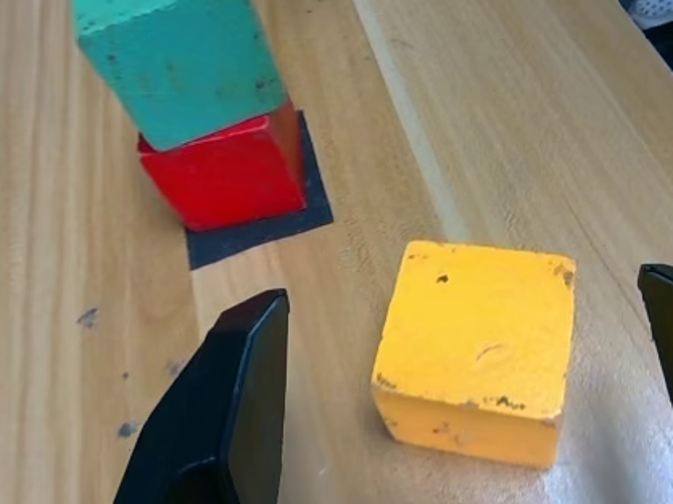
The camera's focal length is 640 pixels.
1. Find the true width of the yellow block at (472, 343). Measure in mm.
About 40 millimetres
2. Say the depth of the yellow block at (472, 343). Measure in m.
About 0.136 metres
